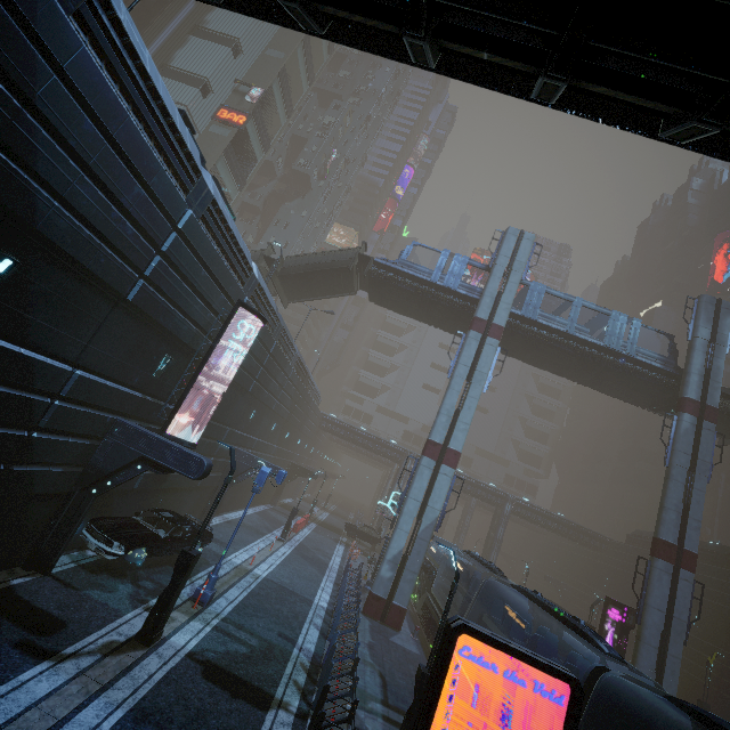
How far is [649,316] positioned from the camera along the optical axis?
7275cm

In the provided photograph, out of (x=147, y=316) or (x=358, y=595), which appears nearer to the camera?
(x=147, y=316)

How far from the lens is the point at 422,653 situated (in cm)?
1825

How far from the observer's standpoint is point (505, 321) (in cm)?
2492

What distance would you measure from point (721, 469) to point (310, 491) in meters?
63.1

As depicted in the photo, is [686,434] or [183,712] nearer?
[183,712]

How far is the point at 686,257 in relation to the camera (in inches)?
2958

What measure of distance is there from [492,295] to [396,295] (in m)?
7.32

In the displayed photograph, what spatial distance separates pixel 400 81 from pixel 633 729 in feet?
293

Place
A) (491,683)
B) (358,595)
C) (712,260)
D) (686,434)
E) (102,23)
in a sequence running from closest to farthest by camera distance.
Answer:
(102,23), (491,683), (358,595), (686,434), (712,260)

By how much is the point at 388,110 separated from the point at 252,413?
7034 cm

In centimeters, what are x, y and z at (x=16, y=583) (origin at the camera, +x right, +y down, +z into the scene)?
(-979, 614, 1026)

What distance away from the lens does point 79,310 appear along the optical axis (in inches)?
385

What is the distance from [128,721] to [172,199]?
42.6ft

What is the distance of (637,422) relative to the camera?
67.2 metres

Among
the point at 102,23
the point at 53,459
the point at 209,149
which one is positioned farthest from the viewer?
the point at 209,149

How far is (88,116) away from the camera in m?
8.15

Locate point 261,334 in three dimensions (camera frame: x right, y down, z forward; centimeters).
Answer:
(-589, -172, 2083)

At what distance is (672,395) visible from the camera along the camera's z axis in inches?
1008

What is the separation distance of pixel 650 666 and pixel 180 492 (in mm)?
26275

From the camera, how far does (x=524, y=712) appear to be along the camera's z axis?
1004 centimetres

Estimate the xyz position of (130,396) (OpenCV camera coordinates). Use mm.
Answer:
(-8103, 1084, 12617)

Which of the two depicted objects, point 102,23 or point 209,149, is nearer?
point 102,23
